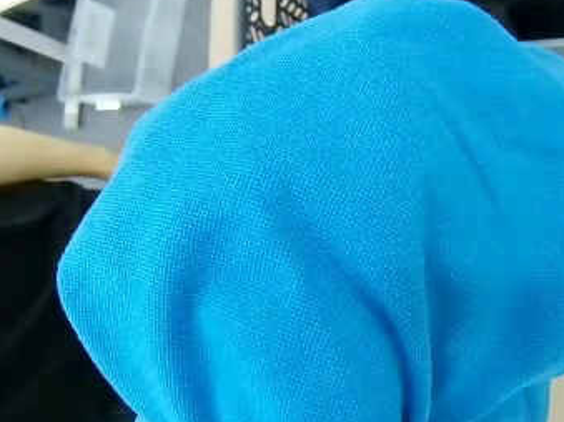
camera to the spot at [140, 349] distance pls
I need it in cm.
10.8 cm.
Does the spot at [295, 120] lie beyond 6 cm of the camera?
Yep.
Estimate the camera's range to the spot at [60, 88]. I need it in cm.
190.4 cm.
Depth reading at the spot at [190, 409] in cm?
10.7 cm.
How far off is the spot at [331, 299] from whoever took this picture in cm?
10.0 cm.
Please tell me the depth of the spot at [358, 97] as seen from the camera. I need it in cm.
10.4 cm.
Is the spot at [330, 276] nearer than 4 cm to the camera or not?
Nope.
